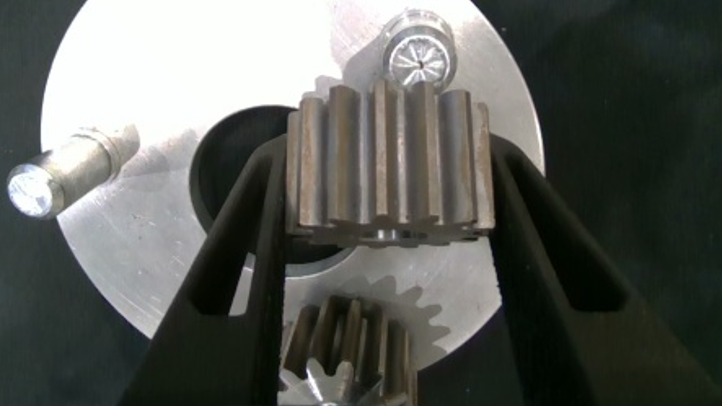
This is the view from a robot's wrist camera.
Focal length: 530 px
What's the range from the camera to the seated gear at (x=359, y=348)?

Somewhere near 14.0cm.

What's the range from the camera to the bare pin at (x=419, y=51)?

Somewhere near 10.8cm.

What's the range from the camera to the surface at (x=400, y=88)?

Somewhere near 10.2cm.

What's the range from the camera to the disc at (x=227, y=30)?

Somewhere near 12.3cm.

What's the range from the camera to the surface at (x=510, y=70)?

Somewhere near 12.4cm.

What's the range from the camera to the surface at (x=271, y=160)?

Somewhere near 10.9cm.

